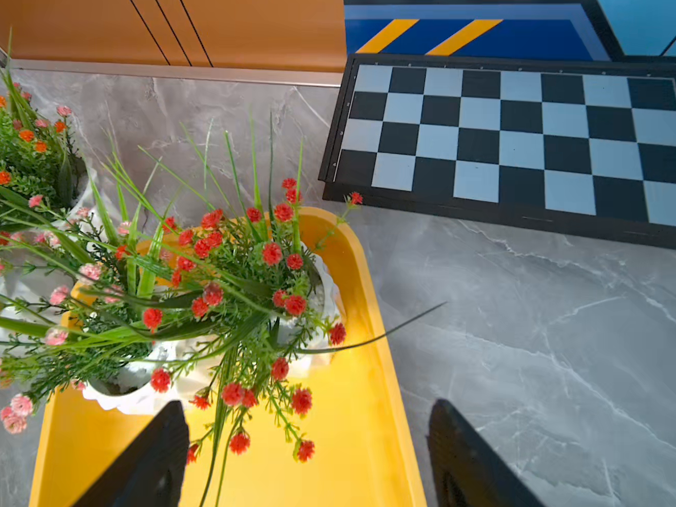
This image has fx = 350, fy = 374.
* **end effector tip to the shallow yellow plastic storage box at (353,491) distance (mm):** 214
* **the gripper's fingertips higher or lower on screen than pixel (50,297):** lower
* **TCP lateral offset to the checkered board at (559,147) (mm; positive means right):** 219
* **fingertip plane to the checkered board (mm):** 238
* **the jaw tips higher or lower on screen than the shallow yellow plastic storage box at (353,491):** higher
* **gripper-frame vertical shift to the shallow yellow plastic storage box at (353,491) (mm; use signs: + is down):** 194
